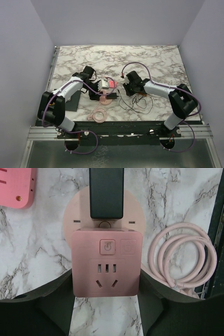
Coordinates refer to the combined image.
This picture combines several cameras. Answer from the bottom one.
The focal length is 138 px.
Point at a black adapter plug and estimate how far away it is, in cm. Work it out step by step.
Pixel: (106, 192)
Endpoints: (89, 193), (123, 193)
Size in pixels = 123 − 89 = 34 px
Real size ≈ 3.2 cm
Distance = focal length × real size / size in pixels = 138 × 3.2 / 34 = 13.0 cm
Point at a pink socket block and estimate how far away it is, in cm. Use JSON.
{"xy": [108, 262], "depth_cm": 11.2}
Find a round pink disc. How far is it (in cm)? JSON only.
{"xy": [136, 213], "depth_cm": 16.6}
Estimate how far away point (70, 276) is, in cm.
12.1
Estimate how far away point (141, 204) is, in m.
0.19
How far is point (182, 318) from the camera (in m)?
0.05
